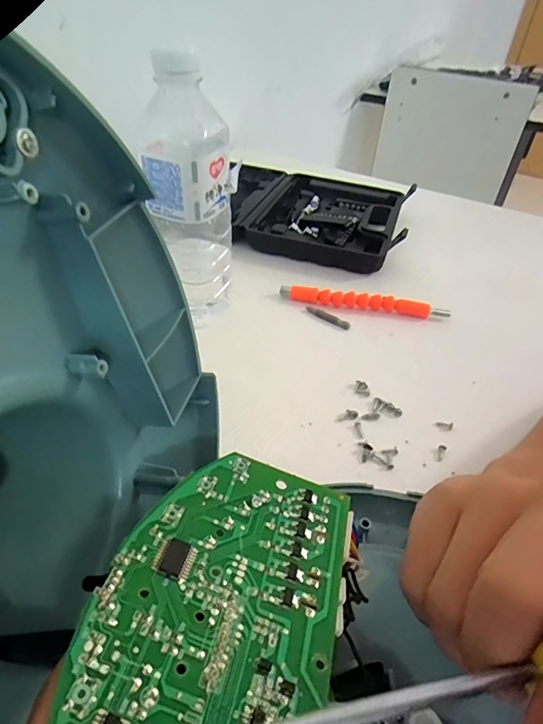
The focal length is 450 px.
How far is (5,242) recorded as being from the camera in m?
0.135

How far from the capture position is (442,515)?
0.181m

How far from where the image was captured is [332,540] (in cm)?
18.8

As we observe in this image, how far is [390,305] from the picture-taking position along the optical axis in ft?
1.460

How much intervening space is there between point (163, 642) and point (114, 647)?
15 millimetres

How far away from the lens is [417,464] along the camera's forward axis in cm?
31.6

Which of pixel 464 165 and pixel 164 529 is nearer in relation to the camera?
pixel 164 529

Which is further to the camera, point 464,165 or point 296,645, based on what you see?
point 464,165

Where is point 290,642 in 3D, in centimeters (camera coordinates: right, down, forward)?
(0.6, 9.6, 15.2)

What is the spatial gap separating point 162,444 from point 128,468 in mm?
20

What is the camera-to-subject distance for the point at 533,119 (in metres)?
1.112

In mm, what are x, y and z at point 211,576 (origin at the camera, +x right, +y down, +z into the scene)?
(-22, 78, 162)

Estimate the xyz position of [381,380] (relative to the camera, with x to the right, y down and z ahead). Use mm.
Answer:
(92, 15, 371)

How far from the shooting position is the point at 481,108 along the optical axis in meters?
1.147

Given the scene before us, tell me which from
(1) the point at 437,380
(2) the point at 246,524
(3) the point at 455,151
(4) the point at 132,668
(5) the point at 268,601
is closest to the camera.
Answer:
(4) the point at 132,668

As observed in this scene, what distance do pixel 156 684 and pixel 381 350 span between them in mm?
321

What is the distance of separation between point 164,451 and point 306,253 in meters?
0.340

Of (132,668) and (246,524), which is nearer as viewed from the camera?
(132,668)

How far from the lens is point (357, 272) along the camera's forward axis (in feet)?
1.650

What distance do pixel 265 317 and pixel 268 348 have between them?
0.047 metres

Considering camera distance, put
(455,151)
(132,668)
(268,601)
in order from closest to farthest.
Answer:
(132,668), (268,601), (455,151)

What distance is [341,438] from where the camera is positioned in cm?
32.9

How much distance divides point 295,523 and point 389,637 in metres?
0.083
